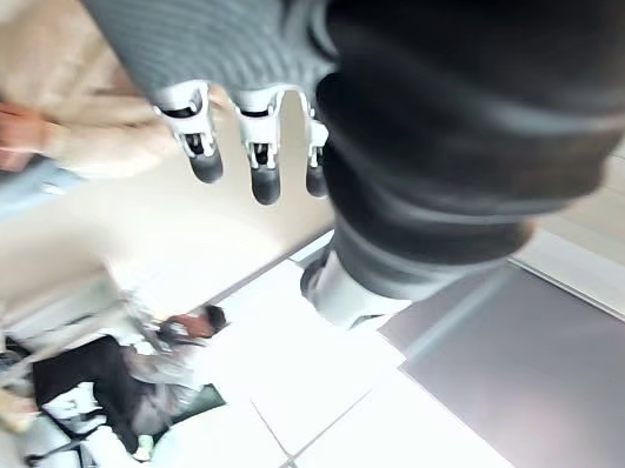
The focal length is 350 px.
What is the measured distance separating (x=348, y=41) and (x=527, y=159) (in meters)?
0.042

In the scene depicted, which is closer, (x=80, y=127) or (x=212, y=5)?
(x=212, y=5)

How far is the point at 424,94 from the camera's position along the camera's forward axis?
0.065 metres

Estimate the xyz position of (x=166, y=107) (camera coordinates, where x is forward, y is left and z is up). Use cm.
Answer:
(11.8, 4.8, 4.2)

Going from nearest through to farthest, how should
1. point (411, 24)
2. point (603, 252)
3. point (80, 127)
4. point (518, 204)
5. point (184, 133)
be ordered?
point (411, 24)
point (518, 204)
point (184, 133)
point (80, 127)
point (603, 252)

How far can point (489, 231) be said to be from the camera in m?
0.102

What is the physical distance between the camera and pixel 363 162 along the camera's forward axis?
0.276ft

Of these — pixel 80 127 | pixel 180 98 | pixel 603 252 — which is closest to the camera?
pixel 180 98

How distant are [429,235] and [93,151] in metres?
0.952

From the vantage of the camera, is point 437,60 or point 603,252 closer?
point 437,60

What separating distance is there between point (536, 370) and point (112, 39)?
2.583 m

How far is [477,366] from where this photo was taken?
2181 millimetres

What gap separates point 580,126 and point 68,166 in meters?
1.019

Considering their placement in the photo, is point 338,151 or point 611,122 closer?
point 611,122

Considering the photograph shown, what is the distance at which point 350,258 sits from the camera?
13.5cm

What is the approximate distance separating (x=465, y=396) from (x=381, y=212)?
7.908 feet

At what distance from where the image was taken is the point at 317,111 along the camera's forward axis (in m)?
0.084

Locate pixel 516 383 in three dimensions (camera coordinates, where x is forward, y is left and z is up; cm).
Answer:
(208.7, -119.3, -88.3)

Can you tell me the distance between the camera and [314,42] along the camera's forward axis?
6.9 centimetres

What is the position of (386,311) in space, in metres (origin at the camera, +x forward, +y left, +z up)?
(0.180, -0.037, -0.039)

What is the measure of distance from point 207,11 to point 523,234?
3.79 inches

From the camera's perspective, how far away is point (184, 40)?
2.95 inches

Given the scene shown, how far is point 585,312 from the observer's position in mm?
2205
